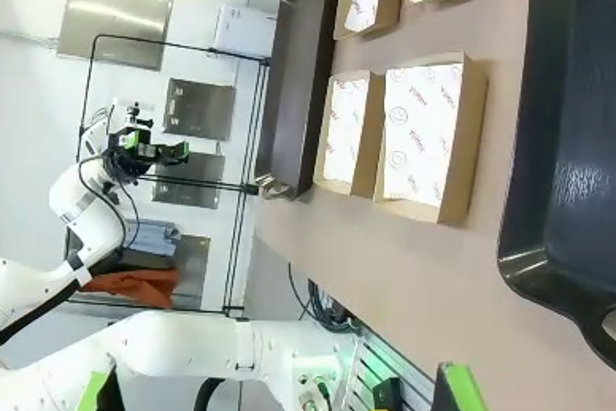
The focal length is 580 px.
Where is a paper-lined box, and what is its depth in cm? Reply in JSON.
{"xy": [434, 96], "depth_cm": 49.9}
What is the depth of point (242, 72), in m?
4.490
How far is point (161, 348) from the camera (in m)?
0.929
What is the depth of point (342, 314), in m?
0.998
